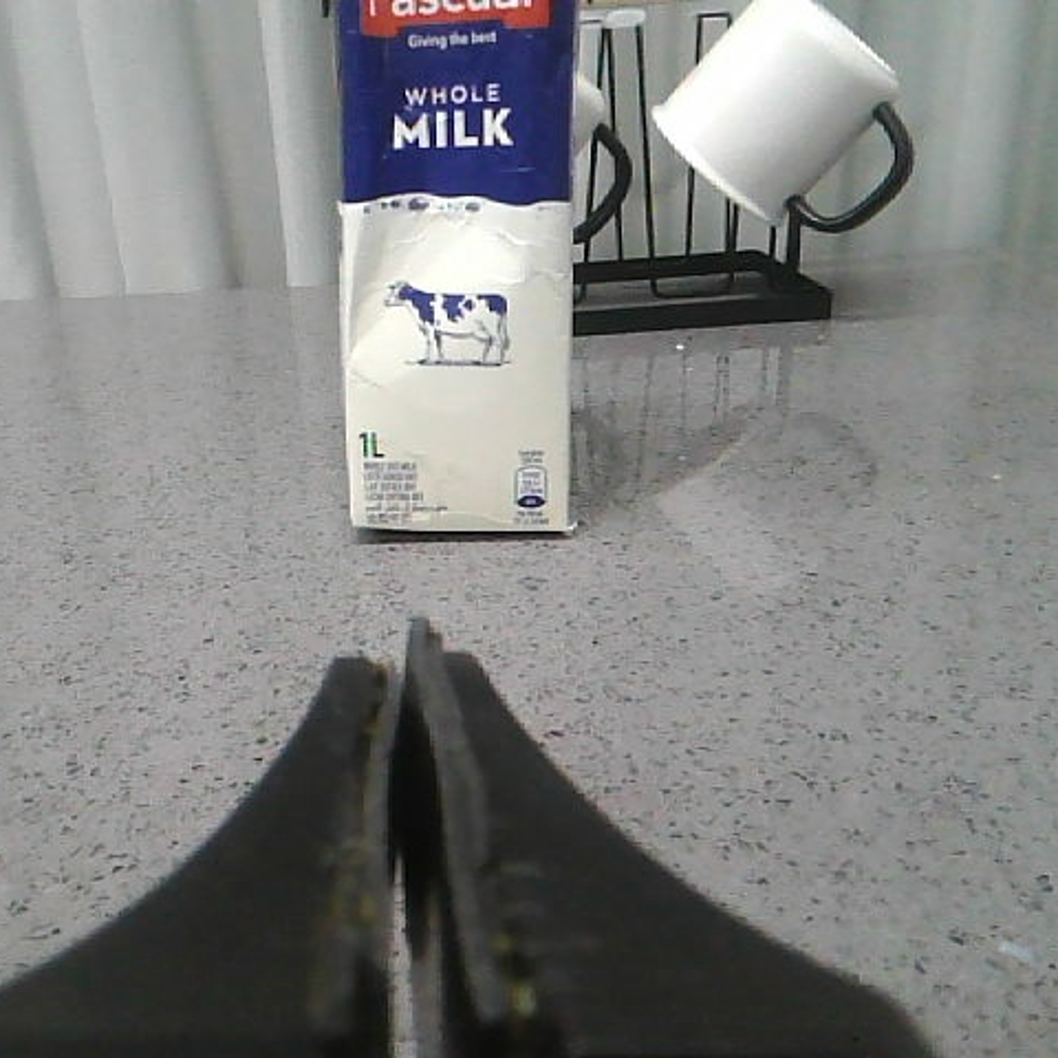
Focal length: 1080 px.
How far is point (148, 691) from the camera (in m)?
0.298
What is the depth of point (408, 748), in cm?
11.3
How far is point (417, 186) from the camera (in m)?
0.327
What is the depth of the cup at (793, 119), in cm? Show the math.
Real span ≈ 11.6 cm
Endpoints: (714, 47), (887, 204)
Span in the image = √((887 - 714)² + (204 - 47)²) = 234 px
Distance = focal length × real span / span in the image = 1080 × 11.6 / 234 = 53.5 cm
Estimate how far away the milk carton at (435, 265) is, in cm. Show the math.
Real span ≈ 7.0 cm
Endpoints: (342, 265), (569, 265)
Span in the image = 569 - 342 = 227 px
Distance = focal length × real span / span in the image = 1080 × 7.0 / 227 = 33.3 cm
